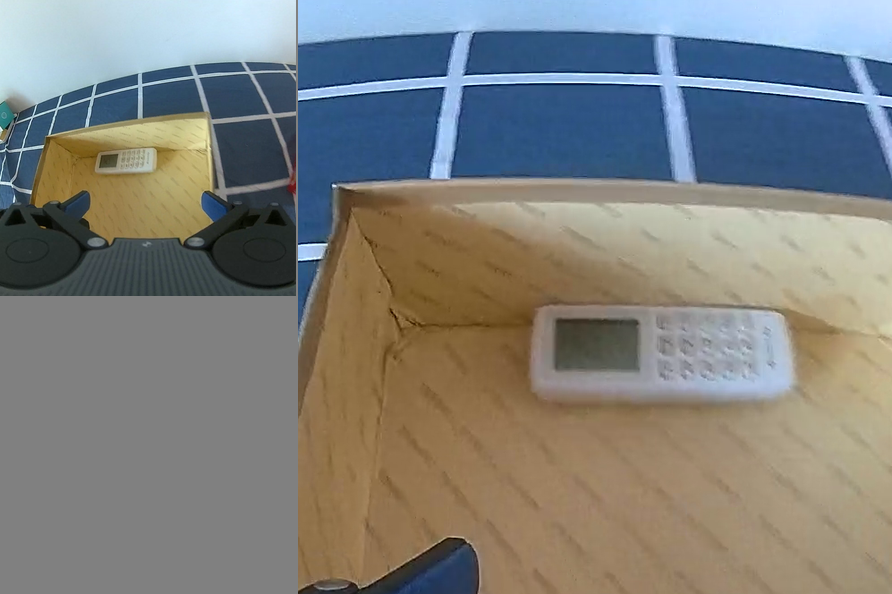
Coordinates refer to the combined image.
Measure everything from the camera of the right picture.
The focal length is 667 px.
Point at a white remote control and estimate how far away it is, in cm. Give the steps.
Position in the image: (661, 352)
Opposite edges: (530, 353), (794, 353)
Span in the image = 794 − 530 = 264 px
Actual span ≈ 13.1 cm
Depth = focal length × actual span ÷ span in the image = 667 × 13.1 ÷ 264 = 33.1 cm
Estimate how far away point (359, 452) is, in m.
0.291
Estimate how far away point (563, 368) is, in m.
0.317
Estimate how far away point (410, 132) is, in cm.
40.0
